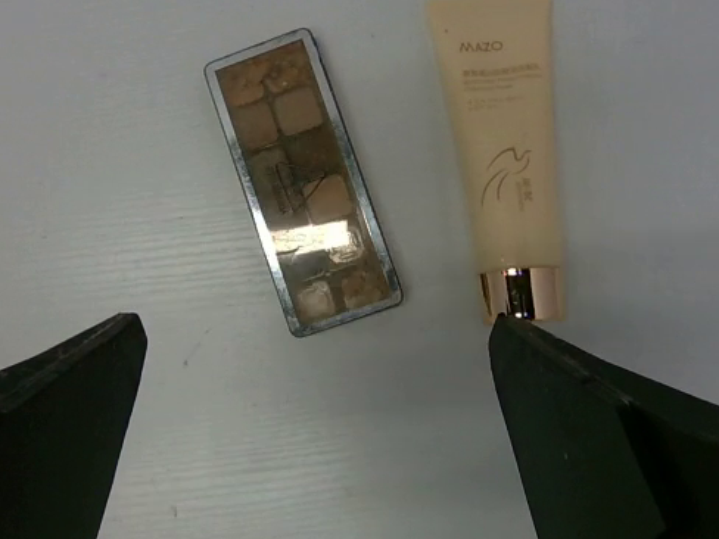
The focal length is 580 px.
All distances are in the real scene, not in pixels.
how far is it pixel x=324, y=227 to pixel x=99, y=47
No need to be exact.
My estimate is 0.14 metres.
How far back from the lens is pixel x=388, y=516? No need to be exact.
0.26 metres.
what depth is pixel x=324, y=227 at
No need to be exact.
Estimated at 0.25 metres.
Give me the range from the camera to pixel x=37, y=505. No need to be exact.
Maybe 0.09 metres.
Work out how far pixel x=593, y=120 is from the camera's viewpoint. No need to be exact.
I'd estimate 0.26 metres.
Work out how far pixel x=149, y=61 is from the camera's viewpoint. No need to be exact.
It's about 0.26 metres away.
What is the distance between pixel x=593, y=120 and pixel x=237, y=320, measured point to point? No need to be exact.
I get 0.18 metres.
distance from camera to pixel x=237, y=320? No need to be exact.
Estimated at 0.26 metres.
